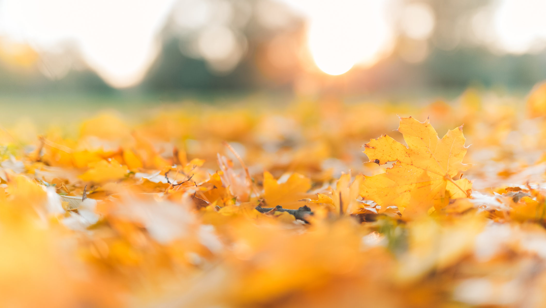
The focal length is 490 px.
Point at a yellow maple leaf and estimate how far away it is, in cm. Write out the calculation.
Pixel: (418, 168)
Edges: (361, 184), (466, 153)
Size in pixels = √((466 - 361)² + (184 - 153)²) = 109 px
Physical size ≈ 12.3 cm
Distance = focal length · physical size / size in pixels = 490 · 12.3 / 109 = 55.3 cm
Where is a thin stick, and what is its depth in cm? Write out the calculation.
Pixel: (242, 165)
Edges: (224, 141), (258, 194)
Size in pixels = √((258 - 224)² + (194 - 141)²) = 63 px
Physical size ≈ 7.3 cm
Distance = focal length · physical size / size in pixels = 490 · 7.3 / 63 = 56.8 cm
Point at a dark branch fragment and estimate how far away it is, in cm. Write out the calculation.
Pixel: (293, 212)
Edges: (255, 208), (312, 214)
Size in pixels = √((312 - 255)² + (214 - 208)²) = 57 px
Physical size ≈ 6.3 cm
Distance = focal length · physical size / size in pixels = 490 · 6.3 / 57 = 54.2 cm
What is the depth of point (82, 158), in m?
0.669
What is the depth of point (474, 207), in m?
0.514
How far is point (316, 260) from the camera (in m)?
0.338
